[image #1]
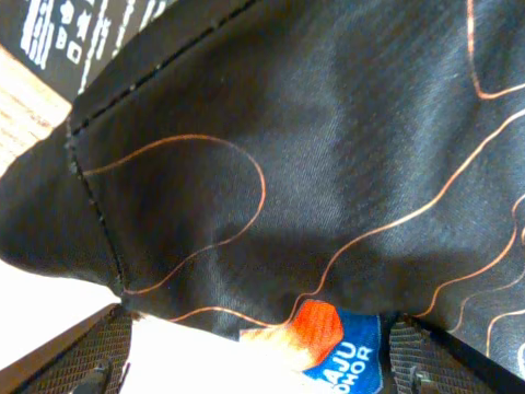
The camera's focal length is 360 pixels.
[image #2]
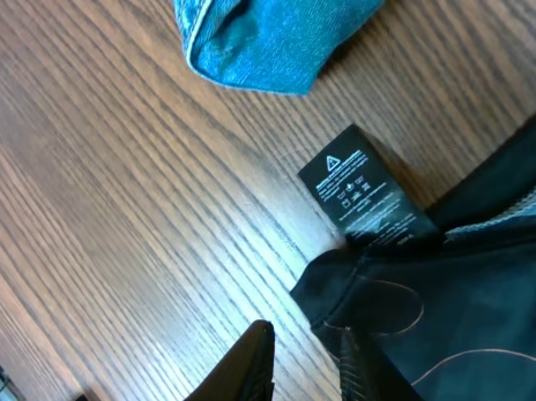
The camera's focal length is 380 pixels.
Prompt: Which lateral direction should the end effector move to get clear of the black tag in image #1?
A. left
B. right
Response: B. right

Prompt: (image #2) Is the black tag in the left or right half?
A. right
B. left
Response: A. right

